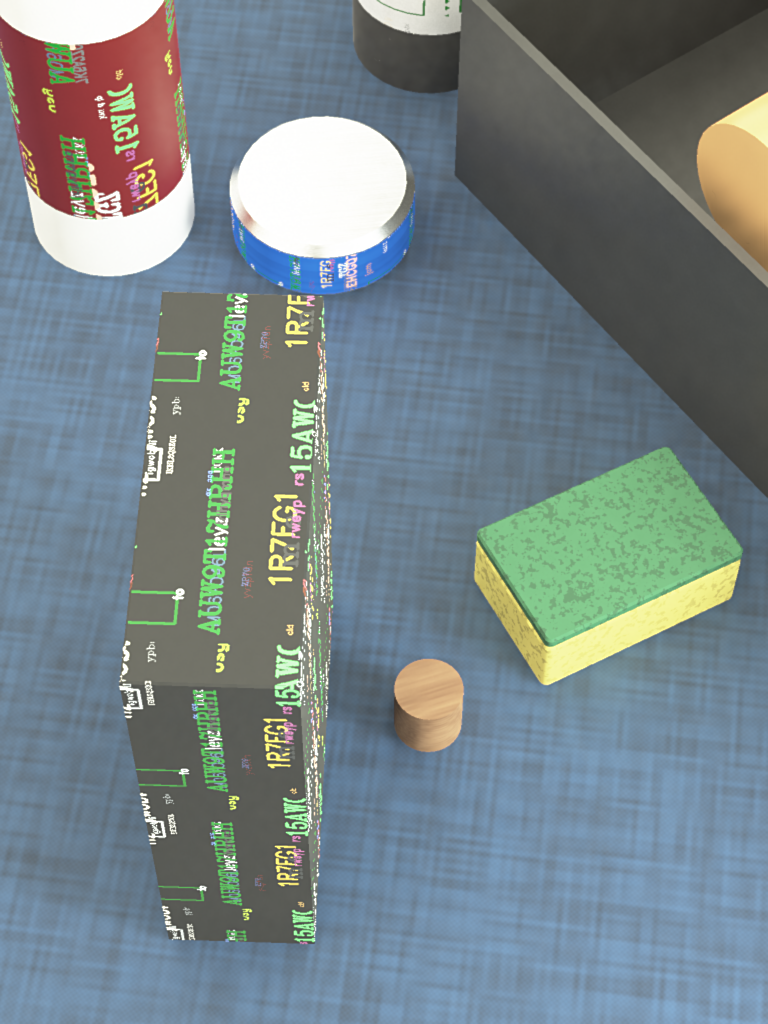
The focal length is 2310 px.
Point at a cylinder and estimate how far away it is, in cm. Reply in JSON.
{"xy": [428, 705], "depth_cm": 91.7}
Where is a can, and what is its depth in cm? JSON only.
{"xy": [322, 205], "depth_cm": 104.8}
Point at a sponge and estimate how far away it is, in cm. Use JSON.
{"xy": [606, 564], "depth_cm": 94.1}
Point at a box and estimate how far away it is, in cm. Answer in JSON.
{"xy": [233, 615], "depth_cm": 73.3}
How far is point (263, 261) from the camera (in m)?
1.054
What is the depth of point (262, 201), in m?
1.049
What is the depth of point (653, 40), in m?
1.117
